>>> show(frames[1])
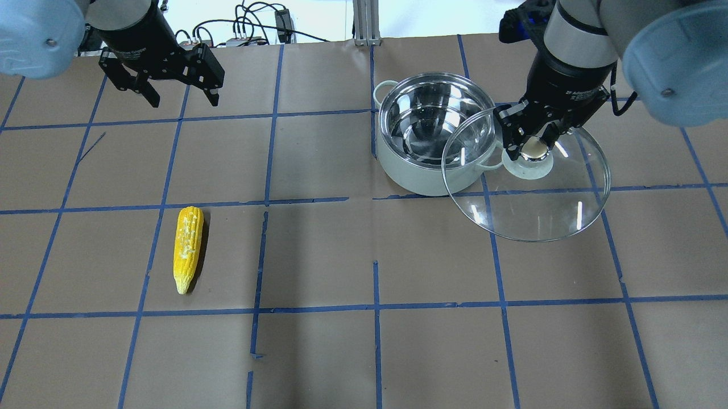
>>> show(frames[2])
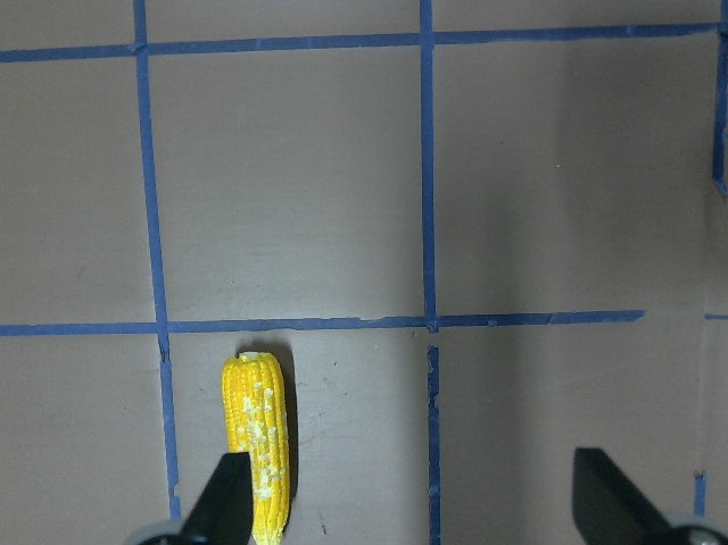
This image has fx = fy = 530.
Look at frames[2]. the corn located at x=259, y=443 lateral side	left
